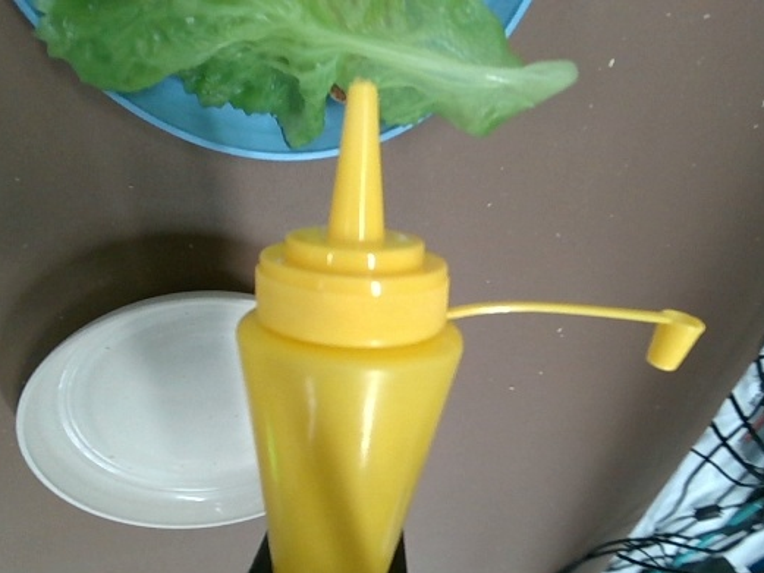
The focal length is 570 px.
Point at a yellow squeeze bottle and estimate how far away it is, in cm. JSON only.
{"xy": [349, 343], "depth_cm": 9.7}
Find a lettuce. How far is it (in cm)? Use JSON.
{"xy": [437, 57], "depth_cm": 19.1}
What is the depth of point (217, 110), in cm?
22.6
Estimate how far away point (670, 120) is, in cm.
31.6
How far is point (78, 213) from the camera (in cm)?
25.3
